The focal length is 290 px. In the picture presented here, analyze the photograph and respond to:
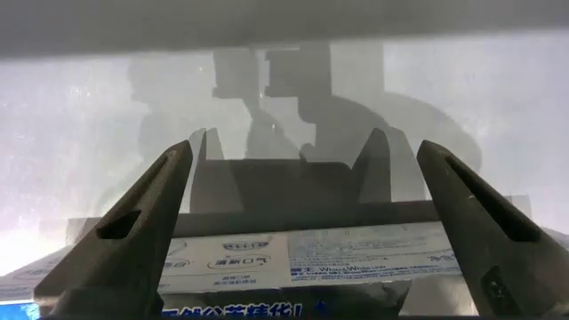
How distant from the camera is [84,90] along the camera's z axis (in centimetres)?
16.3

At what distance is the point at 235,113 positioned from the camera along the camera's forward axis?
0.527 ft

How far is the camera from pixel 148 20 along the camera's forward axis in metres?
0.168

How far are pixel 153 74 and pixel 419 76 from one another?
0.488 feet

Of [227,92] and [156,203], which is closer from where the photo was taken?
[156,203]

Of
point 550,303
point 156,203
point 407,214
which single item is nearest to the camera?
point 550,303

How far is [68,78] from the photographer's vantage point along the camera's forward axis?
16.4 centimetres

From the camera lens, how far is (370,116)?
16.0 centimetres

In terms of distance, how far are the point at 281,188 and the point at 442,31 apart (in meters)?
0.128

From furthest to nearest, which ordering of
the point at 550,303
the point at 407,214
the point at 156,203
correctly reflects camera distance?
the point at 407,214 → the point at 156,203 → the point at 550,303

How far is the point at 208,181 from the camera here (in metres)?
0.156

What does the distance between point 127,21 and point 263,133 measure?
0.339ft

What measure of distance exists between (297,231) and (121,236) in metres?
0.089

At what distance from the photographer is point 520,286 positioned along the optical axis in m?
0.070

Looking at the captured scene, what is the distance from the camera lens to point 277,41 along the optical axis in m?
0.166

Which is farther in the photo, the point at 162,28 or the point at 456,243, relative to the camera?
the point at 162,28

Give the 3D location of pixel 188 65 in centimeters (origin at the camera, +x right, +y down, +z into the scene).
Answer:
(-5.4, -5.6, 16.5)

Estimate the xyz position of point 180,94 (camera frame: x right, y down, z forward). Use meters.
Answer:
(-0.058, -0.039, 0.162)

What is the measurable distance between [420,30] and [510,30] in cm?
5.2

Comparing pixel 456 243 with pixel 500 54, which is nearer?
pixel 456 243

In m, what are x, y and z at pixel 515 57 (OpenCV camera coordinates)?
(0.130, -0.061, 0.166)

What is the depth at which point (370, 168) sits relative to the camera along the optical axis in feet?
0.515

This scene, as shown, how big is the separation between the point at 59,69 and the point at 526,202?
0.265 m
